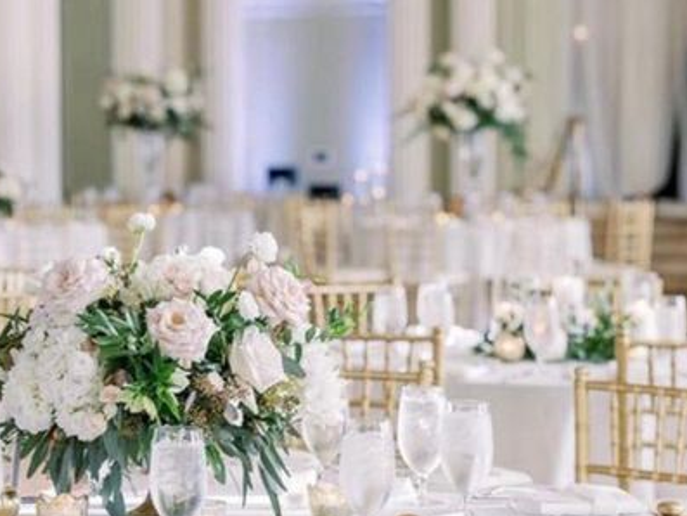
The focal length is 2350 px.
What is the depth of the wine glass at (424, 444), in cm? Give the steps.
Endpoints: (427, 385), (418, 503)
True span: about 19.7 cm
Apparent span = sqrt((427 - 418)^2 + (503 - 385)^2) = 118 px
Depth = focal length * true span / apparent span = 2350 * 19.7 / 118 = 392.3 cm
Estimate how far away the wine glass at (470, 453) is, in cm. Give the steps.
Endpoints: (463, 403), (463, 504)
True span: about 16.9 cm
Apparent span = 504 - 403 = 101 px
Depth = focal length * true span / apparent span = 2350 * 16.9 / 101 = 393.2 cm
